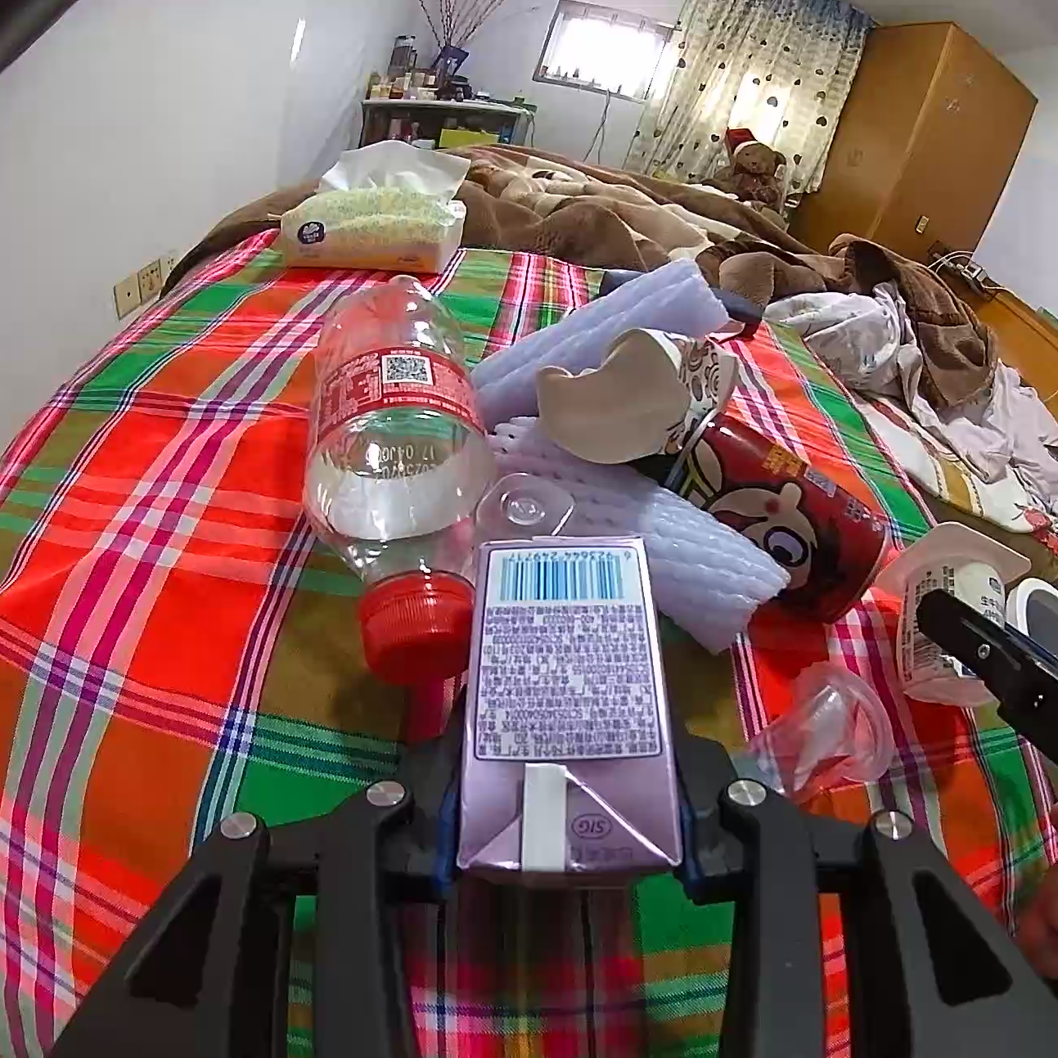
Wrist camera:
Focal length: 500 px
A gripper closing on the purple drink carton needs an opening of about 1.4 in.
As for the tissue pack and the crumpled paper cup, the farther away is the tissue pack.
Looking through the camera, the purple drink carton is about 3.5 in away.
